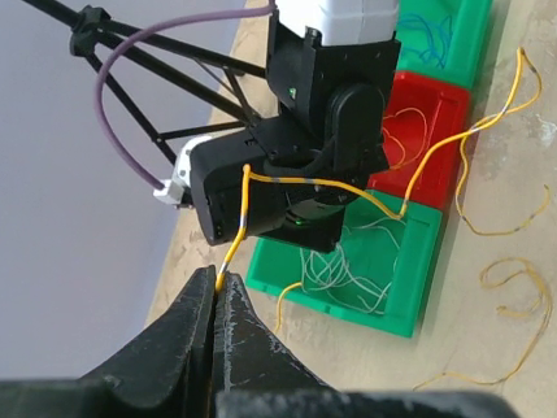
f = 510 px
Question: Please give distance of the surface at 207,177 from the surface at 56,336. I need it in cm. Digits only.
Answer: 59.2

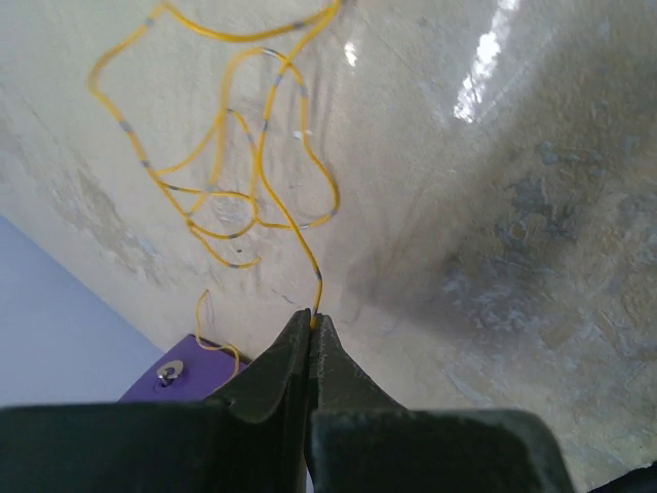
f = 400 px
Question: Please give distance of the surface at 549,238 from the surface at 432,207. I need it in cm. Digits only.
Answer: 3.2

